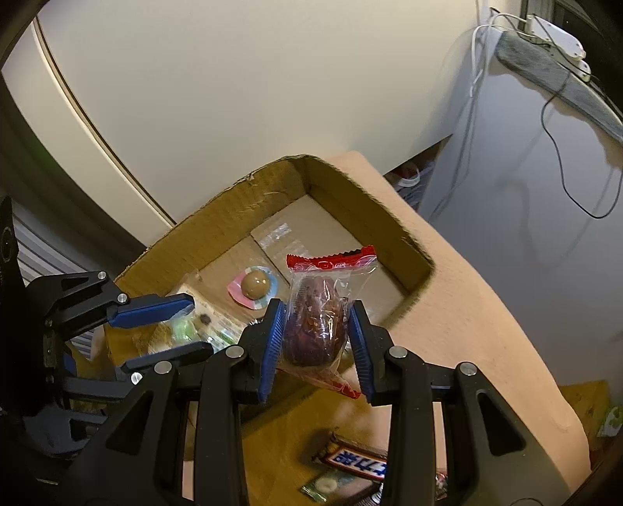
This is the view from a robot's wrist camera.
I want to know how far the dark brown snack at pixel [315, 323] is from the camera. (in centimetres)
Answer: 10.1 centimetres.
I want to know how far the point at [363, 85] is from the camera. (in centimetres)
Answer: 25.1 centimetres.
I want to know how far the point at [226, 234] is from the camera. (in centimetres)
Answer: 23.0 centimetres.
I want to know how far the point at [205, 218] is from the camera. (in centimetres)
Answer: 20.4 centimetres.
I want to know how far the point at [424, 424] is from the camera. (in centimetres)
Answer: 4.4 centimetres.
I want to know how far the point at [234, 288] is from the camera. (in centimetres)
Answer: 21.4 centimetres.
